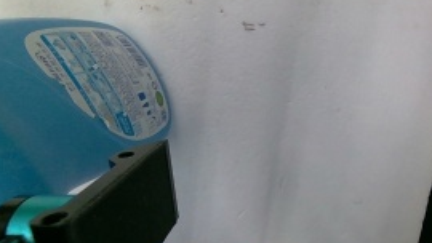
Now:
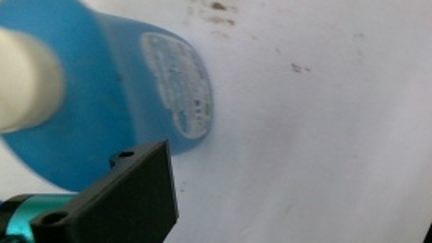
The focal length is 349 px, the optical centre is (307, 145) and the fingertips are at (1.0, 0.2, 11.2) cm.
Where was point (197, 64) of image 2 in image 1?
[132, 50]
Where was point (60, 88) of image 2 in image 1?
out of view
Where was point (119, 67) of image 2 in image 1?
out of view
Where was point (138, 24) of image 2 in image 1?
[24, 23]
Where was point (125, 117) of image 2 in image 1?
[10, 152]
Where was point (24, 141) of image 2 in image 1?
out of view
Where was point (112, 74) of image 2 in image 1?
out of view
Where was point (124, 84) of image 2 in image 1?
out of view
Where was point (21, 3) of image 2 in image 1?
out of view
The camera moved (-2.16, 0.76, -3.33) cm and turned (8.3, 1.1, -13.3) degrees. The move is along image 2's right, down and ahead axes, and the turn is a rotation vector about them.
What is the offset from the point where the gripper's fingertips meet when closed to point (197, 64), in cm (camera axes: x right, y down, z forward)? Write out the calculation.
Match in image 1: (132, 50)
Lens distortion: small
With the camera's turn undone = (132, 50) rotated by (-8.3, -1.1, 13.3) degrees = (150, 65)
Parallax in x = 150 − 197 = -47 px
Pixels from centre = 150 − 307 = -157 px
Depth = (focal length × move right − pixels from centre × move ahead) ÷ parallax = (349 × (-2.16) − (-157) × (-3.33)) ÷ (-47) = (-753.84 − 522.81) ÷ (-47) = -1276.65 ÷ (-47) = 27.2 cm
Right of the camera = (x − centre x) × depth ÷ focal length = (197 − 307) × 27.2 ÷ 349 = -8.6 cm
Down from the camera = (y − centre y) × depth ÷ focal length = (64 − 145) × 27.2 ÷ 349 = -6.3 cm
From the fingertips = (right, down, depth) − fingertips = (-8.6, -6.3, 27.2) − (1.0, 0.2, 11.2) = (-9.6, -6.5, 16.0) cm
Would the fingertips close on that exact spot? no
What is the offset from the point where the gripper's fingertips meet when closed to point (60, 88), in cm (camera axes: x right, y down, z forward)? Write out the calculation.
Match in image 1: out of view, so can't triangulate
Estimated depth ≈ 11.9 cm
Right of the camera = (x − centre x) × depth ÷ focal length = (60 − 307) × 11.9 ÷ 349 = -8.4 cm
Down from the camera = (y − centre y) × depth ÷ focal length = (88 − 145) × 11.9 ÷ 349 = -1.9 cm
From the fingertips = (right, down, depth) − fingertips = (-8.4, -1.9, 11.9) − (1.0, 0.2, 11.2) = (-9.4, -2.1, 0.7) cm
Would the fingertips close on that exact spot? no
